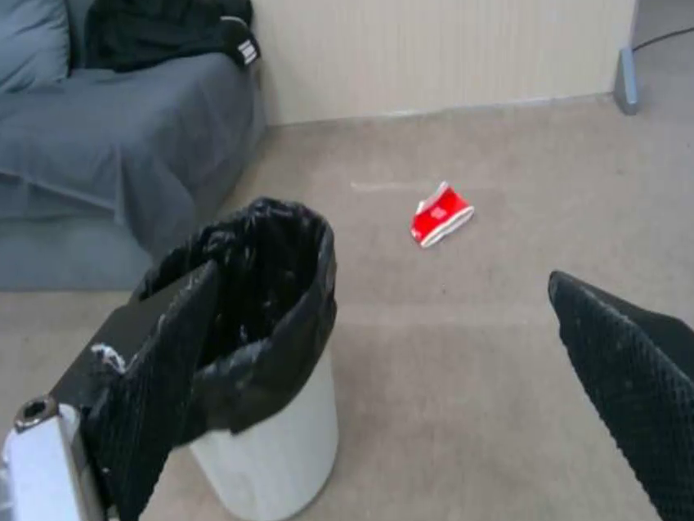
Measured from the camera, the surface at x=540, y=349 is six hundred sixty-nine millimetres away.
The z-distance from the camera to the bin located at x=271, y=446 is four hundred forty-seven millimetres.
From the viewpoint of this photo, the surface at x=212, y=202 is one thousand one hundred thirty-one millimetres away.
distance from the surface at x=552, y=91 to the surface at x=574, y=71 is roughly sixty-nine millimetres
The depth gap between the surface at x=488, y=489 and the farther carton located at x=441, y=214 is four hundred millimetres.
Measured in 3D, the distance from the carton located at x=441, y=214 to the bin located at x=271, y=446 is six hundred fifteen millimetres.
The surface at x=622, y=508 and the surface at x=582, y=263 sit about three hundred ninety millimetres from each other.
